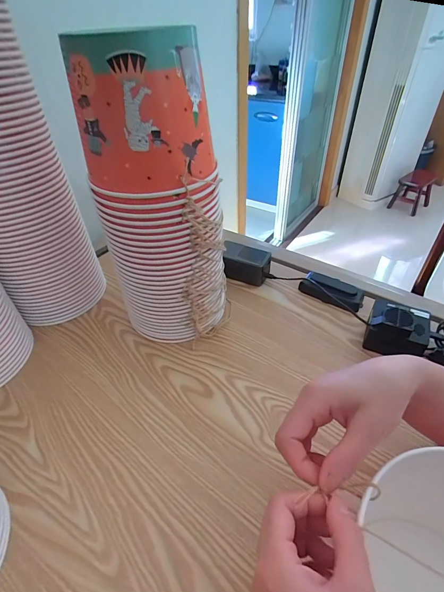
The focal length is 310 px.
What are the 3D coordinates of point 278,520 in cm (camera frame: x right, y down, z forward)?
(3.5, 14.0, 19.6)

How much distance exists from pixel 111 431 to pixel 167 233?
0.253 meters

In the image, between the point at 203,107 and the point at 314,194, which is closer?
the point at 203,107

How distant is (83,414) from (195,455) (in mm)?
157

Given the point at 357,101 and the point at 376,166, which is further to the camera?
the point at 376,166

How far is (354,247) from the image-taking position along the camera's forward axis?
2.019m

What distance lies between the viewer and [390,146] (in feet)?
7.633

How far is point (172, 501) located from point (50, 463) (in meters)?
0.151

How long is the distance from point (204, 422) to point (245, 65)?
1223mm

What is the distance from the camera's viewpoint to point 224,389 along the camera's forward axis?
0.431 meters

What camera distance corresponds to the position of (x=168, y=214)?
1.150 feet

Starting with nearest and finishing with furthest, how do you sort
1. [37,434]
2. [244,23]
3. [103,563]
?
[103,563] < [37,434] < [244,23]

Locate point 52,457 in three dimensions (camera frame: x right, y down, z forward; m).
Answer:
(-0.198, 0.189, 0.368)

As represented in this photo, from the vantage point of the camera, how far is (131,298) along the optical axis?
0.464 metres

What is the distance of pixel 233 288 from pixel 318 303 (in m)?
0.154

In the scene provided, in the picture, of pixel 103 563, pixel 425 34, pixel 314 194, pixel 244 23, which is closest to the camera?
pixel 103 563

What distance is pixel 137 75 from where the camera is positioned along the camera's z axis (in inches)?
10.85

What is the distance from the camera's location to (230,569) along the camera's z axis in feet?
0.954

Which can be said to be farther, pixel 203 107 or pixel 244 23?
pixel 244 23

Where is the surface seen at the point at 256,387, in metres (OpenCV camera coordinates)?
(0.048, 0.125, 0.431)

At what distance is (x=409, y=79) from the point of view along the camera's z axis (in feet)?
6.028

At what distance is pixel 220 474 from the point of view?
35.0 cm

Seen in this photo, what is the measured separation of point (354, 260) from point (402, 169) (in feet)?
3.247
